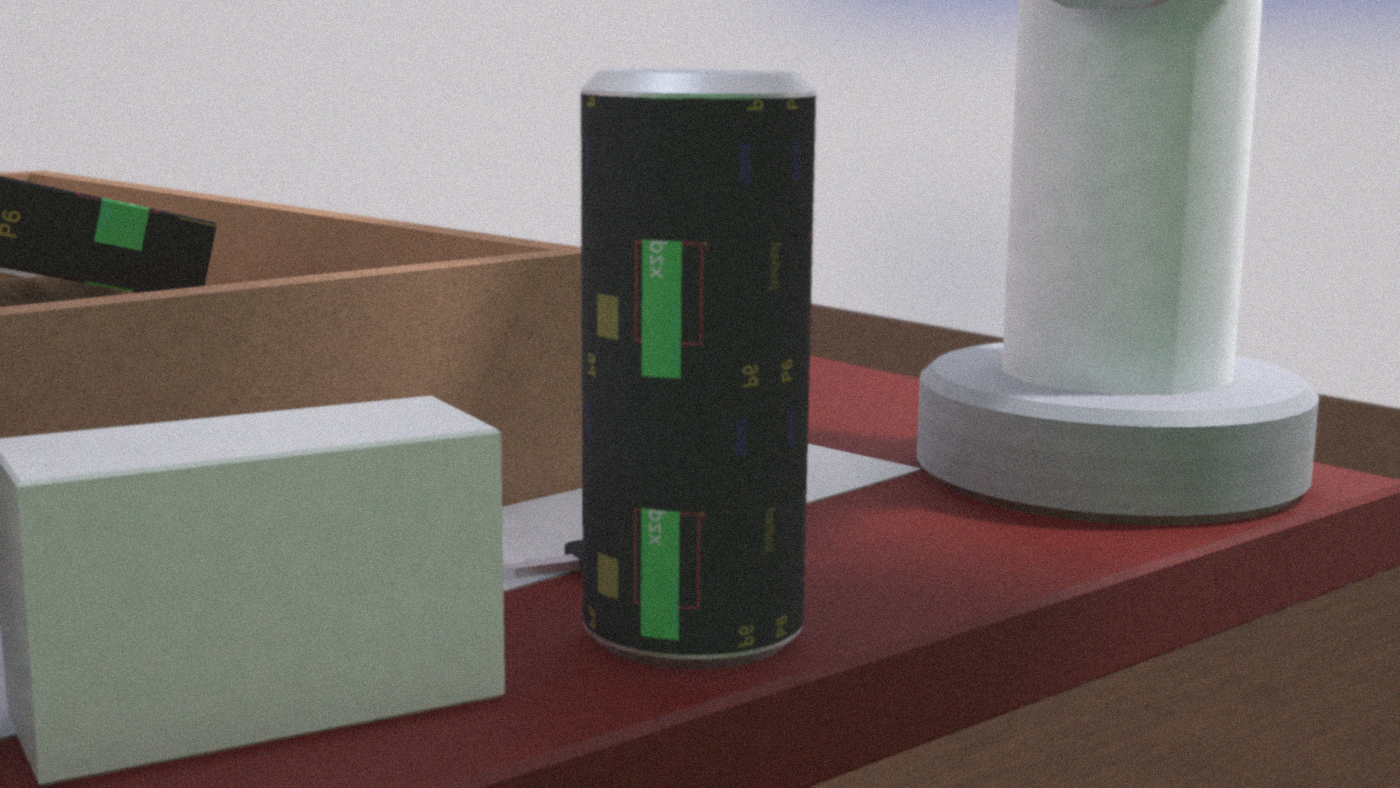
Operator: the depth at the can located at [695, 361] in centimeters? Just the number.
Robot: 37.3
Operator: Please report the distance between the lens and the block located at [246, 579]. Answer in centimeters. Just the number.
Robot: 33.8
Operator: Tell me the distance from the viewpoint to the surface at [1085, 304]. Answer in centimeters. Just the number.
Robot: 52.7
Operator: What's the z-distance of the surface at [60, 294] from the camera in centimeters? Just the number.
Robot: 60.0
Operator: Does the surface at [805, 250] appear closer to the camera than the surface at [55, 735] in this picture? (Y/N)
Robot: N
